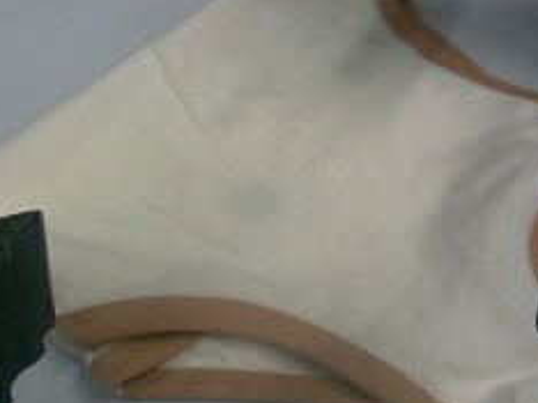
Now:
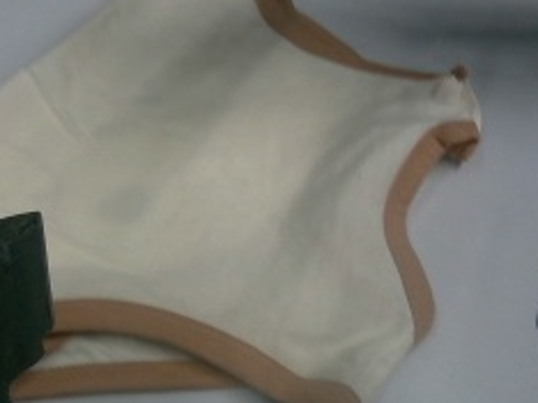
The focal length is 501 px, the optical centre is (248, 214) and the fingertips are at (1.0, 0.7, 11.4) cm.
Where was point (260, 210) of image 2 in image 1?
[396, 225]
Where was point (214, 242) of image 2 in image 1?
[351, 254]
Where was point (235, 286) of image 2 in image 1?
[377, 304]
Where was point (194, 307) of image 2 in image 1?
[335, 321]
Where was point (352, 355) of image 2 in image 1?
[511, 396]
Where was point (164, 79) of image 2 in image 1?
[287, 73]
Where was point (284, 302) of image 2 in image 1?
[433, 328]
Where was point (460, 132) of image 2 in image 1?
out of view
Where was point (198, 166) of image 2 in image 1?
[327, 170]
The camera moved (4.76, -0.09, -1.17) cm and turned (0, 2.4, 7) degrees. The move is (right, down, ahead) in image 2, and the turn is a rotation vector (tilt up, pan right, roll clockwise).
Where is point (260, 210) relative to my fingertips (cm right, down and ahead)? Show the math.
In image 1: (396, 225)
Lens distortion: small
Corrected for the turn = (396, 225) rotated by (0, -2.4, -7) degrees = (374, 208)
Shift in x = 374 - 260 = 114 px
Pixels from centre = 374 - 248 = 126 px
Depth = (focal length × move right - pixels from centre × move ahead) / shift = (501 × 4.76 - 126 × (-1.17)) / 114 = (2384.76 - (-147.42)) / 114 = 2532.18 / 114 = 22.2 cm
Right of the camera = (x - centre x) × depth / focal length = (260 - 248) × 22.2 / 501 = 0.5 cm
Down from the camera = (y - centre y) × depth / focal length = (210 - 214) × 22.2 / 501 = -0.2 cm
From the fingertips = (right, down, depth) - fingertips = (0.5, -0.2, 22.2) - (1.0, 0.7, 11.4) = (-0.5, -0.9, 10.8) cm
Would closing now pinch that exact spot? no
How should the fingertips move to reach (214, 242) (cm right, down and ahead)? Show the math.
In image 1: (351, 254)
Lens distortion: small
Corrected for the turn = (351, 254) rotated by (0, -2.4, -7) degrees = (333, 242)
Shift in x = 333 - 214 = 119 px
Pixels from centre = 333 - 248 = 85 px
Depth = (focal length × move right - pixels from centre × move ahead) / shift = (501 × 4.76 - 85 × (-1.17)) / 119 = (2384.76 - (-99.45)) / 119 = 2484.21 / 119 = 20.9 cm
Right of the camera = (x - centre x) × depth / focal length = (214 - 248) × 20.9 / 501 = -1.4 cm
Down from the camera = (y - centre y) × depth / focal length = (242 - 214) × 20.9 / 501 = 1.2 cm
From the fingertips = (right, down, depth) - fingertips = (-1.4, 1.2, 20.9) - (1.0, 0.7, 11.4) = (-2.4, 0.5, 9.5) cm
Would closing now pinch that exact spot? no
